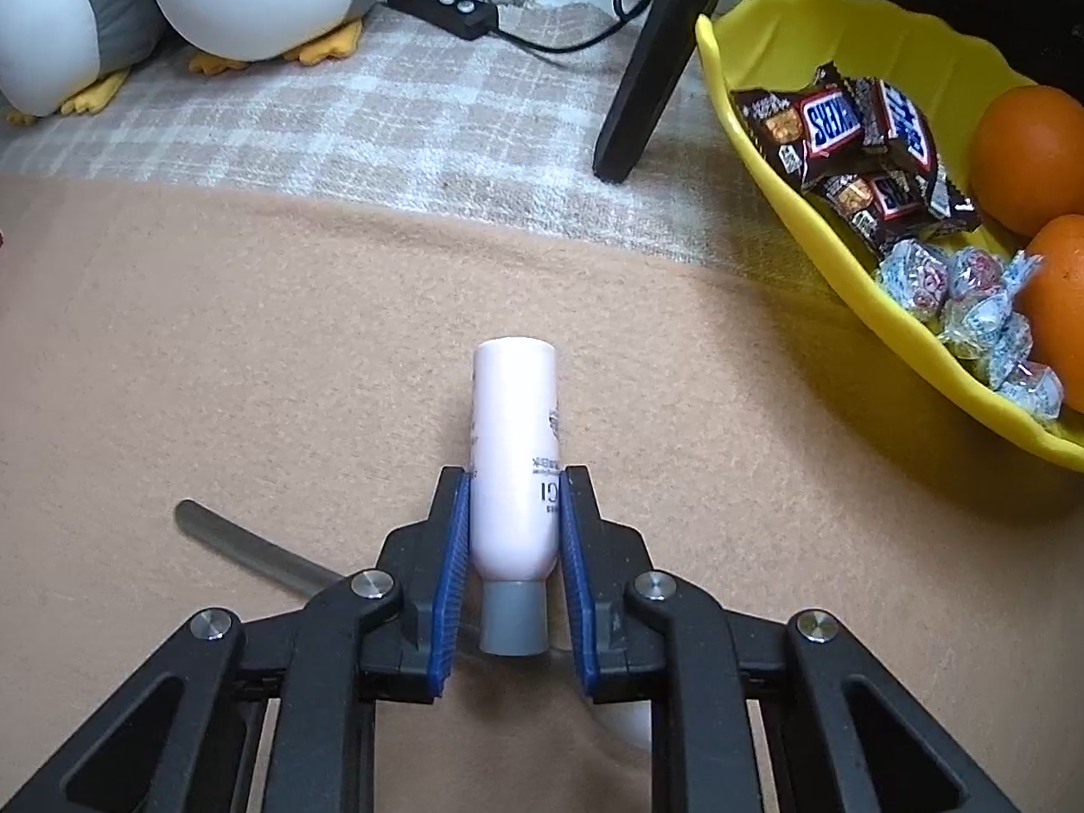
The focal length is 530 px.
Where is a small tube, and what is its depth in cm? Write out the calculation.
Position in the image: (517, 468)
Edge pixels: (470, 495), (557, 497)
Apparent size = sqrt((557 - 470)^2 + (497 - 495)^2) = 87 px
True size: about 1.9 cm
Depth = focal length * true size / apparent size = 530 * 1.9 / 87 = 11.6 cm
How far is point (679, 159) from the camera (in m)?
0.184
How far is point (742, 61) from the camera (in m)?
0.152
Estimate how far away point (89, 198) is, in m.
0.195
